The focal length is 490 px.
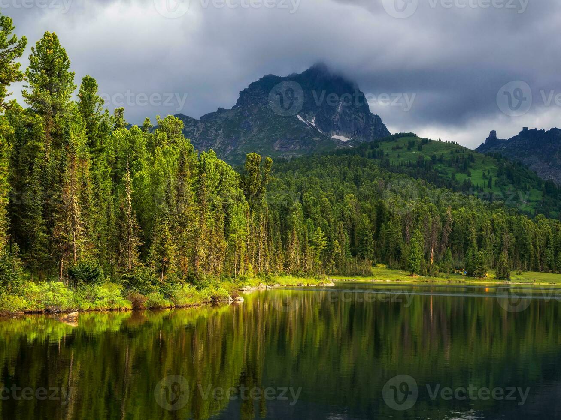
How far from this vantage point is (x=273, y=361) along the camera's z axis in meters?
38.1

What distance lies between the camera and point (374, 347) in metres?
45.9

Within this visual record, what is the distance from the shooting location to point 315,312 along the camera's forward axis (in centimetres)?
7494

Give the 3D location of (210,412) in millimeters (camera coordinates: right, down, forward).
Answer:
(-3519, 10243, 24953)

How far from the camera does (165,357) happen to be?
36.3m

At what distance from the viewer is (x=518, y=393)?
104 ft

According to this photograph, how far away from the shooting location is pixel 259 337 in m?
49.1

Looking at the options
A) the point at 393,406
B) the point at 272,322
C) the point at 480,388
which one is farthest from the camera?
the point at 272,322

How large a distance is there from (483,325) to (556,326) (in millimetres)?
10891

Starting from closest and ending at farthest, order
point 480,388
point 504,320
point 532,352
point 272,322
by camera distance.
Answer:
point 480,388
point 532,352
point 272,322
point 504,320

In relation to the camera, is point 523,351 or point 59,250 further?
point 59,250

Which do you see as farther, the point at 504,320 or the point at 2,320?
the point at 504,320

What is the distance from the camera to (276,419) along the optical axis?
24266 mm

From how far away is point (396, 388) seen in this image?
103 ft

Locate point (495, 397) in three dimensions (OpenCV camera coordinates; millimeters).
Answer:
(13290, 11579, 30469)

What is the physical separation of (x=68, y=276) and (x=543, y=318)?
6958cm

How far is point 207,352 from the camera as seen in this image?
1540 inches

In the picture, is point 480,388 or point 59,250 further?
point 59,250

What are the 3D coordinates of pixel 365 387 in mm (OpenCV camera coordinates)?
(5330, 11215, 31078)

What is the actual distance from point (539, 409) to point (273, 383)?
1559cm

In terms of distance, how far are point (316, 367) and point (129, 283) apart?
4035 centimetres

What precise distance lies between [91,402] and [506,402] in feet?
77.7

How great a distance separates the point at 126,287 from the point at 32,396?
44741 mm
